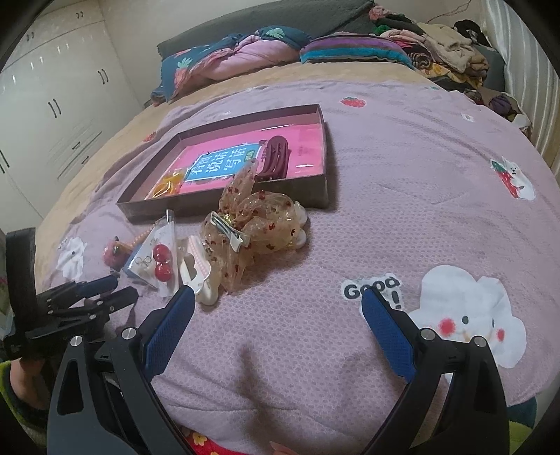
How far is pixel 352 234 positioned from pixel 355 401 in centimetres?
14.1

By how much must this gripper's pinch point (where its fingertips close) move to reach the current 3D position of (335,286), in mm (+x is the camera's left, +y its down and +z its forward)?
(-44, 8, 32)

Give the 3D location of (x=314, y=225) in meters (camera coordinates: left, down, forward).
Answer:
(-0.034, -0.004, 0.204)

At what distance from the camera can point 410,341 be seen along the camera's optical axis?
6.2 cm

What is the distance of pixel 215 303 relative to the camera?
0.17 metres

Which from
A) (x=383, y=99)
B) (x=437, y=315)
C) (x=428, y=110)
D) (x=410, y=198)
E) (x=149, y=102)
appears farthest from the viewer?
(x=149, y=102)

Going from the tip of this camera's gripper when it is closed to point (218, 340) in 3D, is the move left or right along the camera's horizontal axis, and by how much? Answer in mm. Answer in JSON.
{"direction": "left", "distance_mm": 49}

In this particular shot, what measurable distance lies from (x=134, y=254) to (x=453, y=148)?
1.523 feet

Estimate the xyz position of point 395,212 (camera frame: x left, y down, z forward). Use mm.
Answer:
(-116, -17, 189)

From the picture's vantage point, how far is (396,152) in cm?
24.8

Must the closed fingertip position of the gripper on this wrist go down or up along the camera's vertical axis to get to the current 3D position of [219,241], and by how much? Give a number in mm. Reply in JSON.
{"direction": "up", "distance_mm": 27}

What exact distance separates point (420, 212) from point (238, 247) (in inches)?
6.89

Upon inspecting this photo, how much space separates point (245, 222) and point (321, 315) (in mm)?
93

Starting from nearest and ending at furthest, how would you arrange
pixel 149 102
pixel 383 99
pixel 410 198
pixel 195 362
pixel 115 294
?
pixel 195 362 < pixel 115 294 < pixel 410 198 < pixel 383 99 < pixel 149 102

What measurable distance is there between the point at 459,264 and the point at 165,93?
5.305 feet

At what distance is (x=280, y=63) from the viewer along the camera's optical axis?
3.443 feet

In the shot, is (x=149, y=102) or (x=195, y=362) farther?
(x=149, y=102)

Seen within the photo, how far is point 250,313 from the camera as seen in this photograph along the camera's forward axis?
0.532 ft

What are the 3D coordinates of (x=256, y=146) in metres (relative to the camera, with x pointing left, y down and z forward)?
(0.035, -0.135, 0.328)

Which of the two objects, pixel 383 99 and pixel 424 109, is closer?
pixel 424 109

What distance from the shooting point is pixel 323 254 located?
0.597 ft

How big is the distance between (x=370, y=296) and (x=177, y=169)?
0.37 m

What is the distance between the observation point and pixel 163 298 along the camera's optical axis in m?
0.19

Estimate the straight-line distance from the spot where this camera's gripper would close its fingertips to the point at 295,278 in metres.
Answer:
0.05

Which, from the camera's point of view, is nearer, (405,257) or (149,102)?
(405,257)

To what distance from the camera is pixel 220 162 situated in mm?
318

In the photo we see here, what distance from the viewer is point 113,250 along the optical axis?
0.22m
